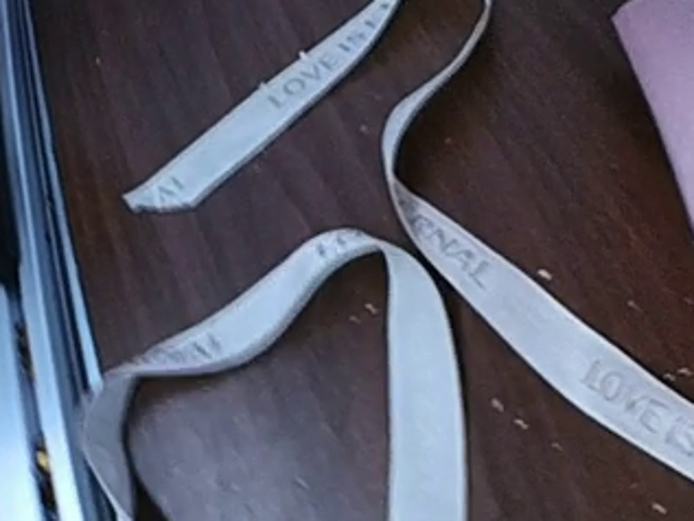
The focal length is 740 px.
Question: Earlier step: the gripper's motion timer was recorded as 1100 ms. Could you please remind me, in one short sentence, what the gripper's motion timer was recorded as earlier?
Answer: The motion timer was recorded as 1100 ms.

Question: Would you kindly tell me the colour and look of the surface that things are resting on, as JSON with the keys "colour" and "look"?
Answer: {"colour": "dark brown", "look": "wood-like"}

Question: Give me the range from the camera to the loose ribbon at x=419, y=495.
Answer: 229 millimetres

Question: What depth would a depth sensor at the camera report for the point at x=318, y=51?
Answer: 313 millimetres

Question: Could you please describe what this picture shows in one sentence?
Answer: Pale ribbon printed with words such as "LOVE IS" lies in loose curves, with one cut end in view.

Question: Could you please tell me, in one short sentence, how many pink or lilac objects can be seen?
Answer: There is one pink or lilac object.

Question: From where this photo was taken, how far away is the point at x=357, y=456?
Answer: 238 millimetres

